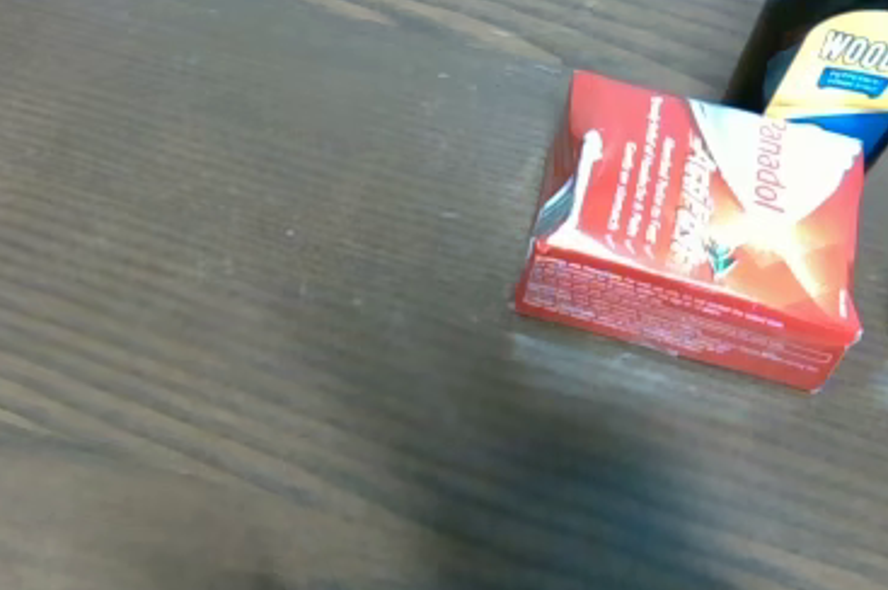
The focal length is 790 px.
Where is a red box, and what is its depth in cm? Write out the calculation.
Location: (693, 238)
Edge pixels: (544, 194), (850, 268)
Apparent size = √((850 − 544)² + (268 − 194)²) = 315 px
Actual size ≈ 8.1 cm
Distance = focal length × actual size / apparent size = 790 × 8.1 / 315 = 20.3 cm
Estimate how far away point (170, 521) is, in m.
0.189
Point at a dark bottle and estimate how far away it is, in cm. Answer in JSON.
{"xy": [860, 32], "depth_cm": 20.1}
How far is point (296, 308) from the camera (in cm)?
22.0
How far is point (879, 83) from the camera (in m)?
0.213
